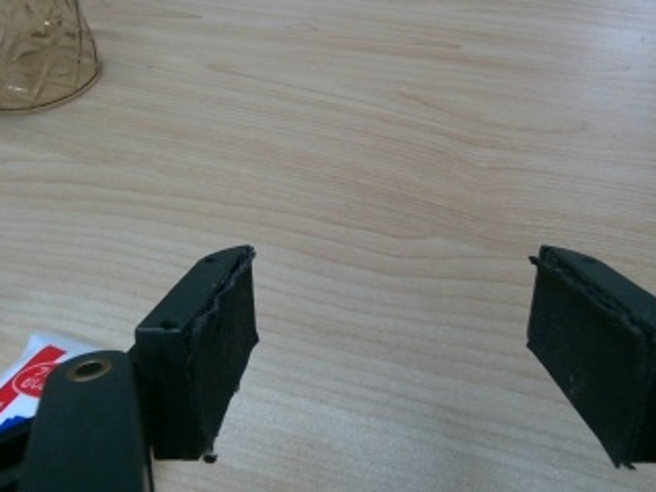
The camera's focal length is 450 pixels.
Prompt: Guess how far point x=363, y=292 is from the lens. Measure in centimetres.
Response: Approx. 16.9 centimetres.

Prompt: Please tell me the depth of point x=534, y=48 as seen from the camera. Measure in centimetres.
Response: Approx. 26.4 centimetres.

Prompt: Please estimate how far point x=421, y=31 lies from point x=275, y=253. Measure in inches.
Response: Approx. 7.4 inches.

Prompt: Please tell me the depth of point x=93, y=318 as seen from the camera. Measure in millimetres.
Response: Approx. 171 millimetres.

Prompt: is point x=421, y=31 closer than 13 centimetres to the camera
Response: Nope.

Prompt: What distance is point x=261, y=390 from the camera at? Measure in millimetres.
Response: Approx. 149 millimetres.

